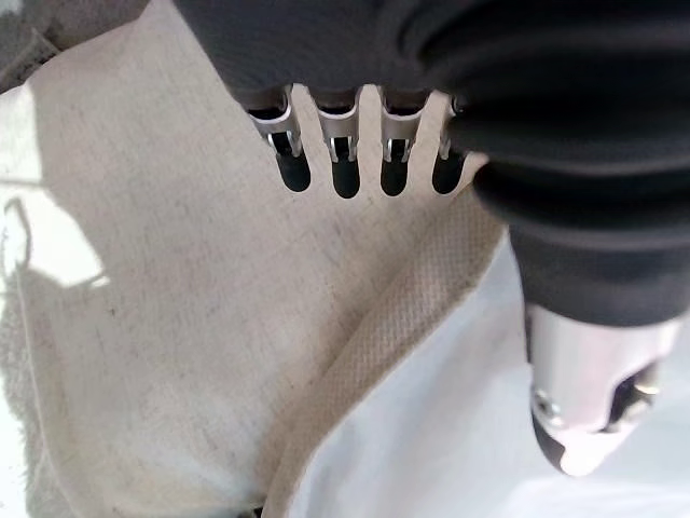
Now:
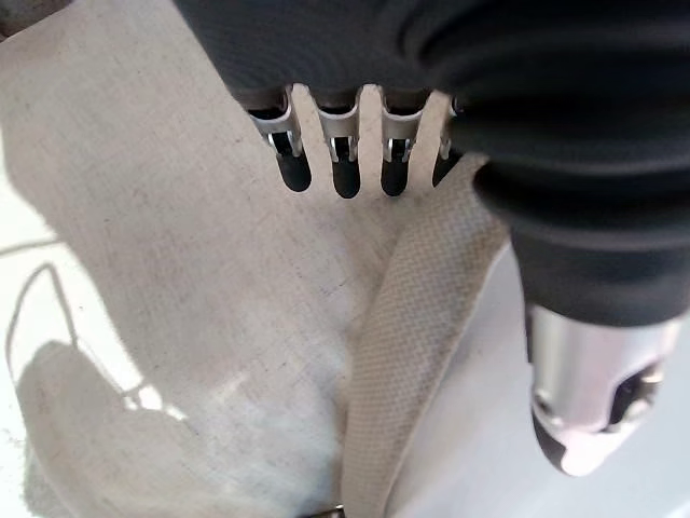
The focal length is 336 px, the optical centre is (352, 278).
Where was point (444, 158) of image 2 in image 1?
on the gripper
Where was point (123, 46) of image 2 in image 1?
[179, 67]
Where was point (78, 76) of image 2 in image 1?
[133, 90]
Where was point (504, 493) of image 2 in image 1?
out of view
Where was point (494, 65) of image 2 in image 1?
on the gripper
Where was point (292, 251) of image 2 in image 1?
[326, 270]
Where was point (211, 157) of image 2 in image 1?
[255, 175]
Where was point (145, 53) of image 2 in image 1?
[199, 75]
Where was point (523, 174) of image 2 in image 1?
on the gripper
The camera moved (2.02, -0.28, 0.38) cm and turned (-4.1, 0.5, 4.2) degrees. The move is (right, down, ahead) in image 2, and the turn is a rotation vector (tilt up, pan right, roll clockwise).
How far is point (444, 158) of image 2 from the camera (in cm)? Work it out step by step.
Match in image 1: it moves with the camera, so can't triangulate
Depth by eye ≈ 17.2 cm
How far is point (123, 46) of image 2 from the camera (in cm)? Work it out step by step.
Match in image 1: (179, 67)
Lens distortion: small
Without the rotation = (179, 67) rotated by (4.1, -0.5, -4.2) degrees = (150, 45)
Shift in x = 150 - 123 = 27 px
Pixels from centre = 150 - 352 = -202 px
Depth = (focal length × move right - pixels from centre × move ahead) / shift = (336 × 2.02 - (-202) × 0.38) / 27 = (678.72 - (-76.76)) / 27 = 755.48 / 27 = 28.0 cm
